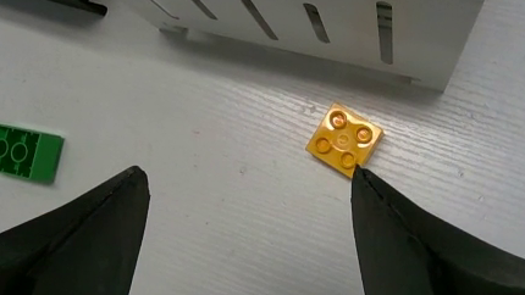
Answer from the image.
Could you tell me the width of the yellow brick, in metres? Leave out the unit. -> 0.032
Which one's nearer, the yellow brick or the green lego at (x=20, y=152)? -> yellow brick
